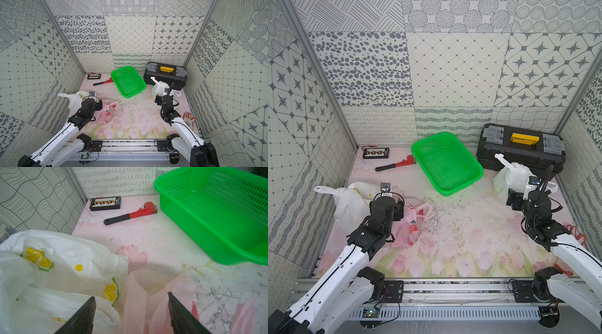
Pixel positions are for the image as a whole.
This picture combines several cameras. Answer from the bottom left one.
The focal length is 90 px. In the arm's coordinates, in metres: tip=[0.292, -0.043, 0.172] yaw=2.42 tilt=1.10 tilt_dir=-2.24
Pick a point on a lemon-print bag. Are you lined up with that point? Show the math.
Lemon-print bag: at (65, 260)
Spot straight below the gripper: (139, 312)
Offset right in the picture ~ -0.108 m
Offset up in the picture ~ 0.057 m
Picture right, in the arm's axes = (cos(yaw), sin(yaw)) = (cos(2.42), sin(2.42)) = (-0.751, 0.661)
Picture up, in the arm's axes = (-sin(yaw), cos(yaw)) = (-0.661, -0.751)
Move = offset right * picture right + offset up * picture up = -0.108 * (-0.751, 0.661) + 0.057 * (-0.661, -0.751) = (0.043, -0.114) m
Goal = tip + move = (0.292, -0.043) + (0.043, -0.114) = (0.335, -0.157) m
Distance to move = sqrt(0.043**2 + (-0.114)**2) = 0.122 m
Lined up (within 0.02 m)? 0.122 >= 0.02, so no
